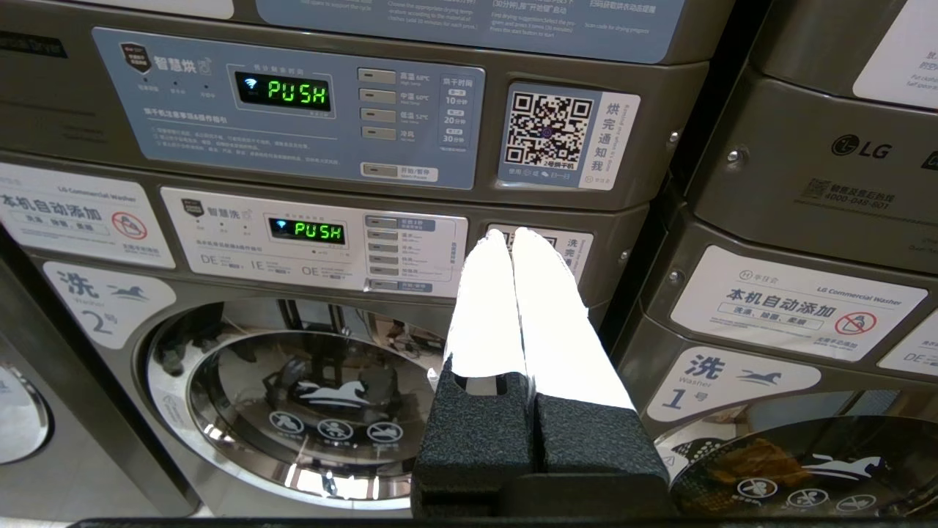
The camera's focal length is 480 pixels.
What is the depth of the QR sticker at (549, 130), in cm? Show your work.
True size ~ 6.2 cm
Edge pixels: (508, 126), (585, 135)
Apparent size = sqrt((585 - 508)**2 + (135 - 126)**2) = 78 px
Depth = focal length * true size / apparent size = 480 * 6.2 / 78 = 38.2 cm
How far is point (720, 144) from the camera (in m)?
0.400
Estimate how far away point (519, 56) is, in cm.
34.0
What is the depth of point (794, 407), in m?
0.567
